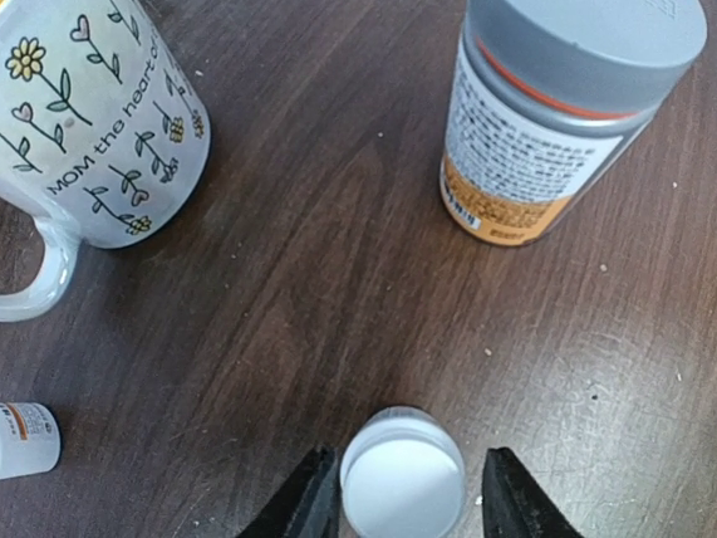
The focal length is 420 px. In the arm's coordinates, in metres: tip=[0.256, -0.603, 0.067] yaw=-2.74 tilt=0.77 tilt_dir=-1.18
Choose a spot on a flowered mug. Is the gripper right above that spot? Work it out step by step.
Flowered mug: at (82, 123)
Going straight down, the gripper lands at: (412, 468)
Gap right in the image: about -0.096 m
Gap up in the image: about 0.083 m
Image right, in the arm's axes = (cos(yaw), sin(yaw)) = (cos(-2.74), sin(-2.74)) = (-0.920, -0.391)
Image up, in the arm's axes = (-sin(yaw), cos(yaw)) = (0.391, -0.920)
Move = gap right * image right + gap up * image up = -0.096 * (-0.920, -0.391) + 0.083 * (0.391, -0.920) = (0.121, -0.039) m
New position = tip + move = (0.256, -0.603) + (0.121, -0.039) = (0.377, -0.642) m
Length of the move = sqrt(0.121^2 + (-0.039)^2) = 0.127 m
Lined up (within 0.02 m)? 0.127 >= 0.02, so no
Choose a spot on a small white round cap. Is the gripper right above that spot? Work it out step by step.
Small white round cap: at (404, 483)
Going straight down, the gripper lands at: (412, 468)
Gap right in the image: about -0.002 m
Gap up in the image: about -0.002 m
Image right, in the arm's axes = (cos(yaw), sin(yaw)) = (cos(-2.74), sin(-2.74)) = (-0.920, -0.391)
Image up, in the arm's axes = (-sin(yaw), cos(yaw)) = (0.391, -0.920)
Move = gap right * image right + gap up * image up = -0.002 * (-0.920, -0.391) + (-0.002) * (0.391, -0.920) = (0.001, 0.003) m
New position = tip + move = (0.256, -0.603) + (0.001, 0.003) = (0.257, -0.600) m
Length of the move = sqrt(0.001^2 + 0.003^2) = 0.003 m
Lined up (within 0.02 m)? 0.003 < 0.02, so yes
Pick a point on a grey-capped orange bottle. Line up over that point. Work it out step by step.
Grey-capped orange bottle: at (559, 99)
Going straight down, the gripper lands at: (412, 468)
Gap right in the image: about 0.028 m
Gap up in the image: about 0.071 m
Image right, in the arm's axes = (cos(yaw), sin(yaw)) = (cos(-2.74), sin(-2.74)) = (-0.920, -0.391)
Image up, in the arm's axes = (-sin(yaw), cos(yaw)) = (0.391, -0.920)
Move = gap right * image right + gap up * image up = 0.028 * (-0.920, -0.391) + 0.071 * (0.391, -0.920) = (0.002, -0.076) m
New position = tip + move = (0.256, -0.603) + (0.002, -0.076) = (0.258, -0.679) m
Length of the move = sqrt(0.002^2 + (-0.076)^2) = 0.076 m
Lined up before the move (within 0.02 m)? 0.076 >= 0.02, so no
